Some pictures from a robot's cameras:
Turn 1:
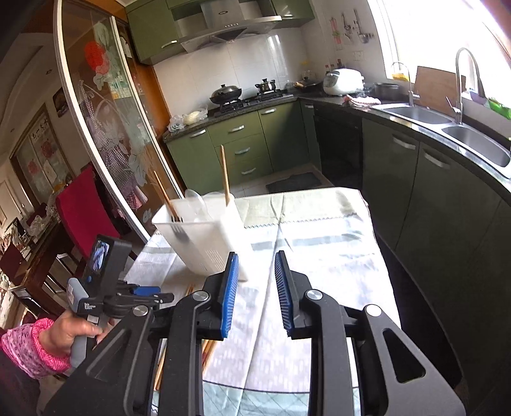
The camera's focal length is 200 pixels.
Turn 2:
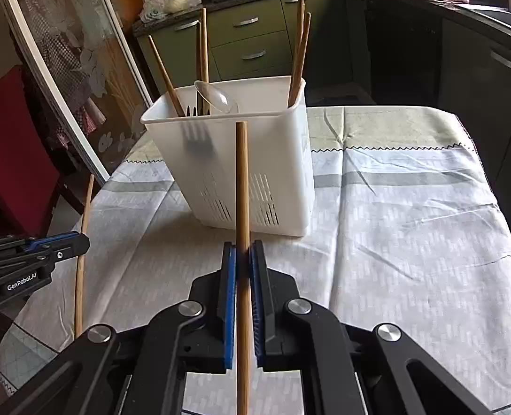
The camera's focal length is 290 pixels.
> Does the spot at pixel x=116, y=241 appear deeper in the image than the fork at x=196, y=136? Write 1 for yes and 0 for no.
1
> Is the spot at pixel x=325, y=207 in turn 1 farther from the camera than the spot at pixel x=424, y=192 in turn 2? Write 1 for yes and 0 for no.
1
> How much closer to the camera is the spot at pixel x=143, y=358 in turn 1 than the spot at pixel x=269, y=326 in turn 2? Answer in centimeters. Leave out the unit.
2.7
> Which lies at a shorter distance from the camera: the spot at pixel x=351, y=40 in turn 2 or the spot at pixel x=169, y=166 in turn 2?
spot at pixel x=169, y=166 in turn 2
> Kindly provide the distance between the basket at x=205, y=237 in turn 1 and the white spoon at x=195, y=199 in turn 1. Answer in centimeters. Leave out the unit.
7.3
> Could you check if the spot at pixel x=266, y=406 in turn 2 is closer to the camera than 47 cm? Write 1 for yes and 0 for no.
1
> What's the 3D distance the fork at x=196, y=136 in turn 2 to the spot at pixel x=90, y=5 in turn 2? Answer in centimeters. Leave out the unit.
128.2
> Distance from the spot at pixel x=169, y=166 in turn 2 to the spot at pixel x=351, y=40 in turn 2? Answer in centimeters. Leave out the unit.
172.8
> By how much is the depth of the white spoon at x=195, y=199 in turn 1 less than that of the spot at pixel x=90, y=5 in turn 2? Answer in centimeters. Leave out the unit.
59.3
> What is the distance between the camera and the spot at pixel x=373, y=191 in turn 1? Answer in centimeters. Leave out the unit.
98.7
